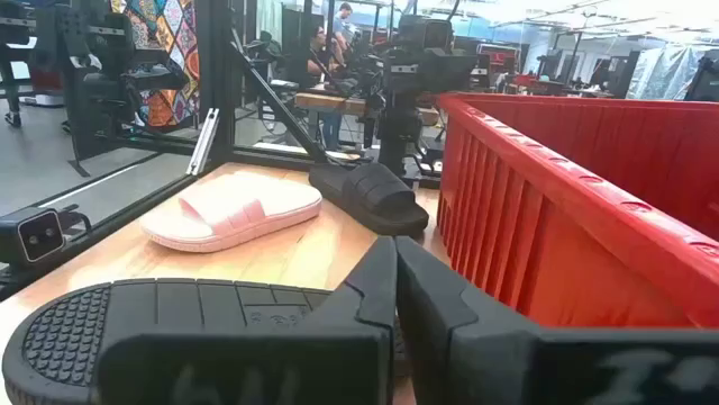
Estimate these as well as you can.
For the fingertips to be even with the bin @ (580, 196), the arm must advance 5 centimeters.
For the fingertips to be even with the pink slide @ (245, 204), the arm must advance 35 centimeters.
To point right at the bin @ (580, 196), I need to shift 9 centimeters right and 0 centimeters up.
The off-center distance of the pink slide @ (245, 204) from the gripper centerline is 16 centimeters left.
